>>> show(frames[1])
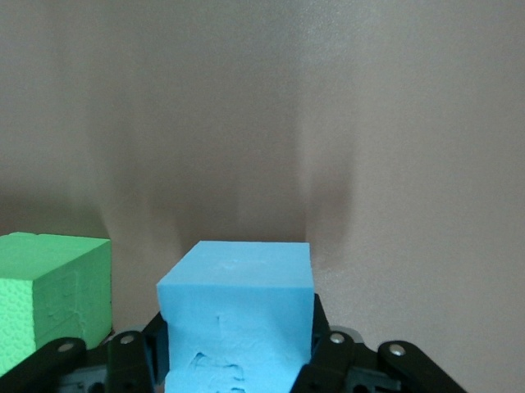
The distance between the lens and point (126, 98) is 0.175m.
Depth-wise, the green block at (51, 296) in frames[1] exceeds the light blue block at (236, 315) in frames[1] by 0.020m.
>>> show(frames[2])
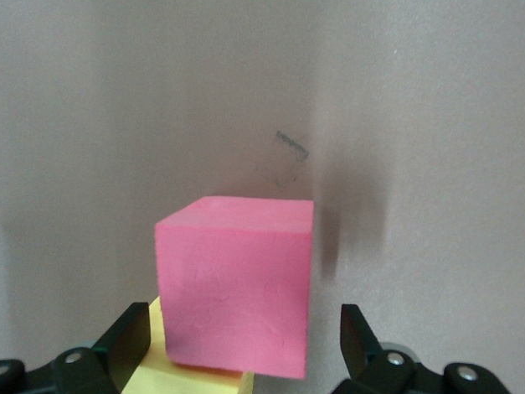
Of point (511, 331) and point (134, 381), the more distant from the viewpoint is point (511, 331).
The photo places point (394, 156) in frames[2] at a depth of 0.160m.
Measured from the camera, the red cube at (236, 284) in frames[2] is 0.118m away.
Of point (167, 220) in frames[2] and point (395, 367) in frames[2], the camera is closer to point (395, 367) in frames[2].
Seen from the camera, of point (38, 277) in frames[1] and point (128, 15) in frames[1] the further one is point (128, 15) in frames[1].
